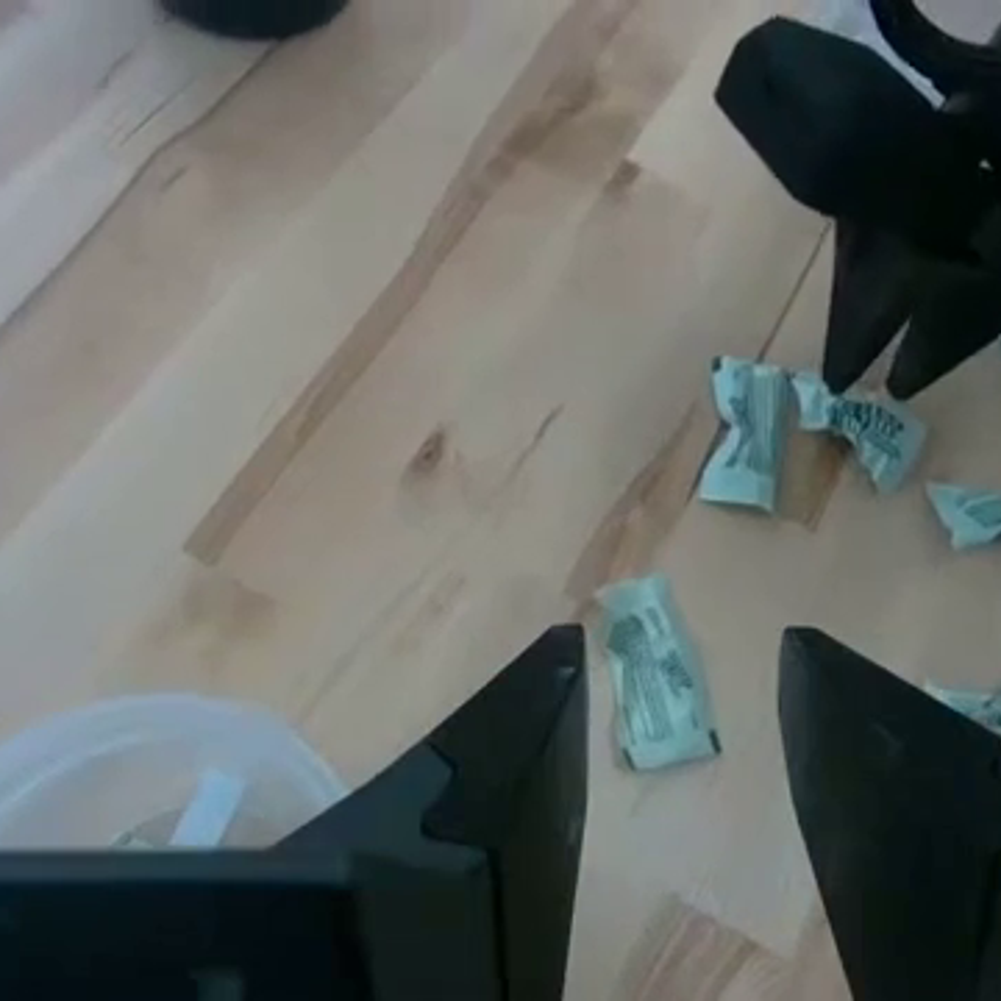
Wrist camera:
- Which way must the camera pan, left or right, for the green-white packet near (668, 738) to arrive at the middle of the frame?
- Right
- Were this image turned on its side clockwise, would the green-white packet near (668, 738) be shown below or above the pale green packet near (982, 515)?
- Above
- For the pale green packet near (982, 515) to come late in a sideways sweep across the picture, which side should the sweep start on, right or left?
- Left
